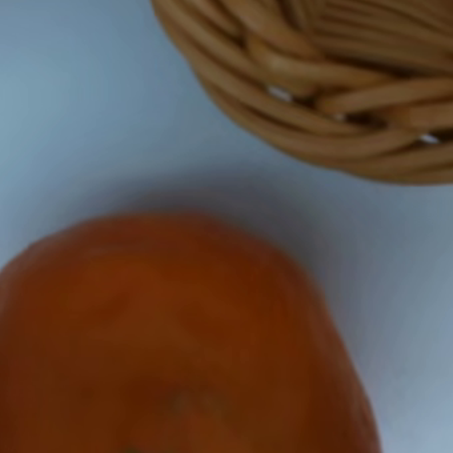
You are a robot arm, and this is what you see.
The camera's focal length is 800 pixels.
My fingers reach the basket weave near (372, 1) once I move 3 cm to the right, 5 cm up and 2 cm forward.
